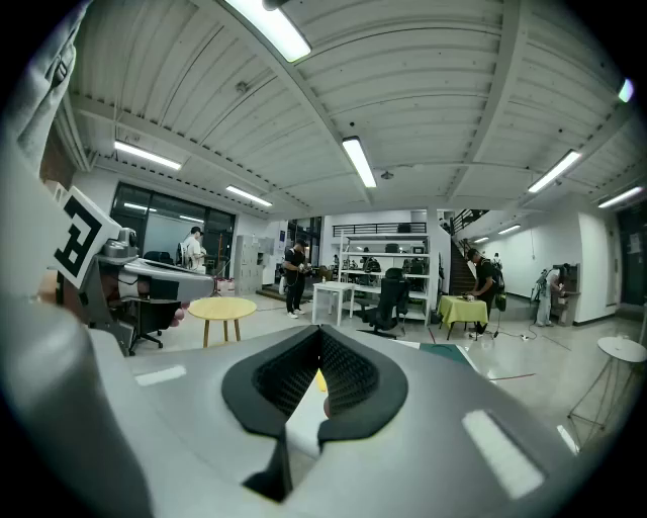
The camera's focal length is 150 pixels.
A string stretched from the spot at pixel (x=192, y=335) to the spot at pixel (x=432, y=317) would measure 14.1 ft.
The depth of the spot at pixel (x=437, y=270) is 9.4 ft.
The distance from the camera to the spot at pixel (x=432, y=317) is 8.8 ft.
Looking at the spot at pixel (x=331, y=124) and the spot at pixel (x=344, y=186), what sits nearer the lens is the spot at pixel (x=331, y=124).
The spot at pixel (x=192, y=335) has a depth from the camera of 5.4 ft.
